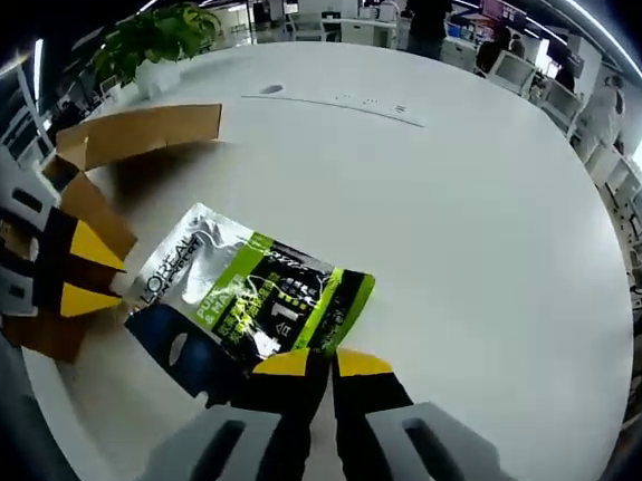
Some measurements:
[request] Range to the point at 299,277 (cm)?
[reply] 14.4
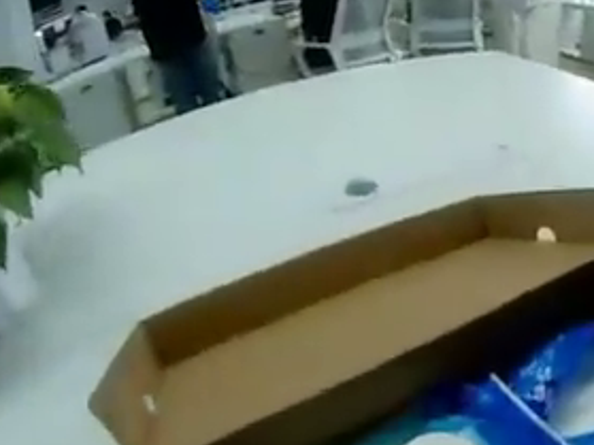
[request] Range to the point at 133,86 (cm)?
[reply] 319.7
